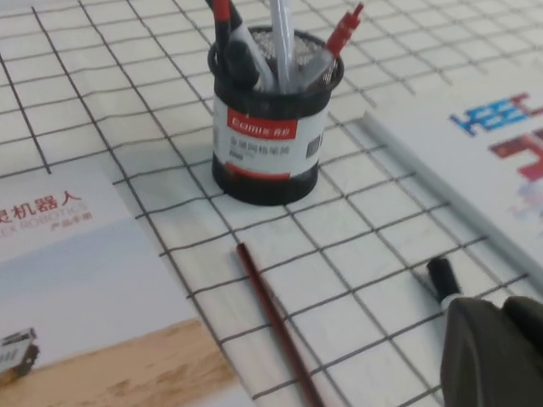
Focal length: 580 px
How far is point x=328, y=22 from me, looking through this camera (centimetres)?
Roughly 65 cm.
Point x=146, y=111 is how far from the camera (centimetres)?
Roughly 51 cm.
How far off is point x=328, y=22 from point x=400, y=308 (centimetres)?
Roughly 39 cm.
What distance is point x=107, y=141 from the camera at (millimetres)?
Roughly 472 mm.
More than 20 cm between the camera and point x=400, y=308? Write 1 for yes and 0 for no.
1
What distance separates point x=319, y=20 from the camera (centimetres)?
Roughly 65 cm.
